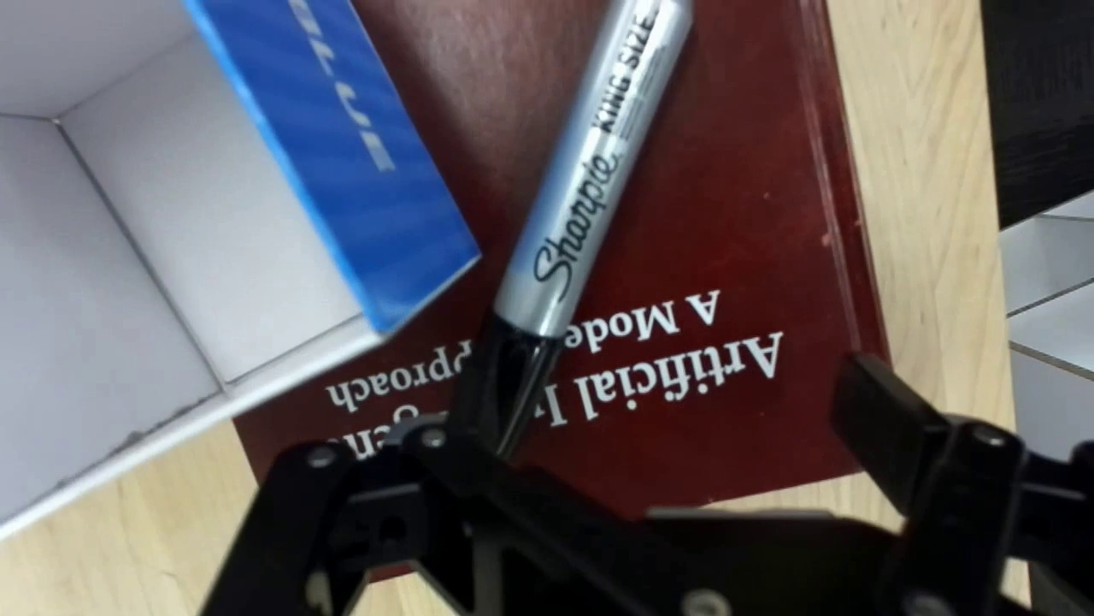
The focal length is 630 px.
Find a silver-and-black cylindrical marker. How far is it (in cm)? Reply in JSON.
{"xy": [533, 270], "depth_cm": 15.8}
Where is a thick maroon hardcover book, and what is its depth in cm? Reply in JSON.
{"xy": [727, 310], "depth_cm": 17.8}
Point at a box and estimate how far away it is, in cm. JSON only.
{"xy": [233, 229], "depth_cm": 18.5}
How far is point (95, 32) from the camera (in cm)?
14.9
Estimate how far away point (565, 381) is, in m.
0.185
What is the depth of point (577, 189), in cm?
15.3
